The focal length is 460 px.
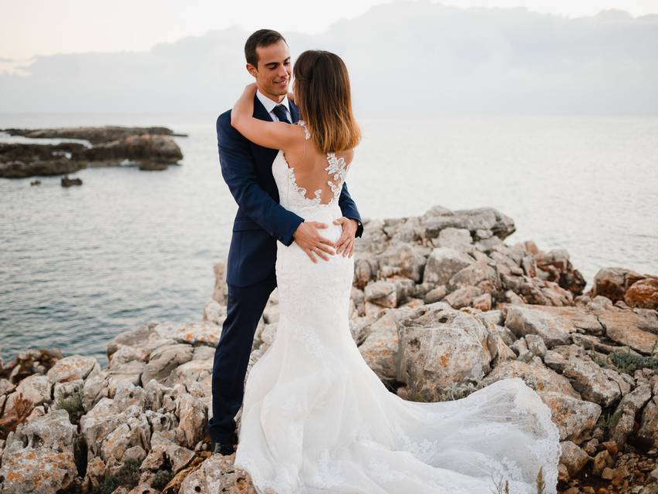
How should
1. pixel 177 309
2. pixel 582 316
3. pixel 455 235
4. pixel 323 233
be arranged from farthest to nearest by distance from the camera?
1. pixel 177 309
2. pixel 455 235
3. pixel 582 316
4. pixel 323 233

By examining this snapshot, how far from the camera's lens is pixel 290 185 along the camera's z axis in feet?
9.77

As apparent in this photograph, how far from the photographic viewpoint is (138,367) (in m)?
5.97

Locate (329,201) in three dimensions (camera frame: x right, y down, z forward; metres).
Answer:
(0.00, -0.31, 3.13)

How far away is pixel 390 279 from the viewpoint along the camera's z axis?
7.94m

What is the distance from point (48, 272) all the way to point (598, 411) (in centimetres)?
1858

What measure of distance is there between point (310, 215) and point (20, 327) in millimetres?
13004

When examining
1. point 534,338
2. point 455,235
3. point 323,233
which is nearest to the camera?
point 323,233

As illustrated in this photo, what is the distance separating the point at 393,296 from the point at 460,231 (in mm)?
3177

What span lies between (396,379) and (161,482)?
219 centimetres

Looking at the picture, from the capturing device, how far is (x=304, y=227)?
9.58ft

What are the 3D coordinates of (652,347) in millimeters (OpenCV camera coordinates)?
(3292, 1022, 4741)

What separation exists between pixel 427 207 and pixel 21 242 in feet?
73.7

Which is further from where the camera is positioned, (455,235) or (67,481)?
(455,235)

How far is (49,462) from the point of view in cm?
347

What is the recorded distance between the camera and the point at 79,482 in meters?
3.52

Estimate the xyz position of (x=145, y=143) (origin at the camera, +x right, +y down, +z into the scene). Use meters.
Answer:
(-23.77, -13.34, 59.35)

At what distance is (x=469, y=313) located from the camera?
488 centimetres

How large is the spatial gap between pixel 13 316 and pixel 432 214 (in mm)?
12220

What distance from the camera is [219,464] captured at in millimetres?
2921

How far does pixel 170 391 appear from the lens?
435 cm

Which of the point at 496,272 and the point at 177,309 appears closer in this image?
the point at 496,272

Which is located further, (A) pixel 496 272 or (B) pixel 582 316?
(A) pixel 496 272
